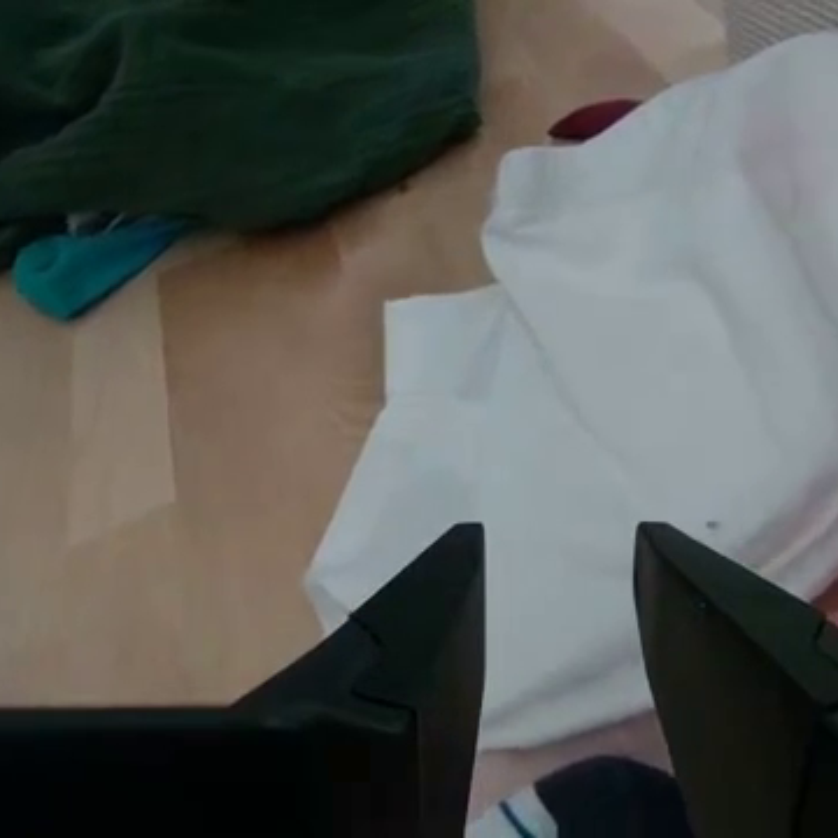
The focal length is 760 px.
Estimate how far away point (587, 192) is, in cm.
25.2
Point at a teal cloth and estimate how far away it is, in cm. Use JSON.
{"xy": [98, 257], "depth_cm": 36.0}
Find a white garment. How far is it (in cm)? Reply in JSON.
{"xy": [671, 350], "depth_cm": 21.7}
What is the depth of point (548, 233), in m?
0.25
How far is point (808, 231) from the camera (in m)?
0.22
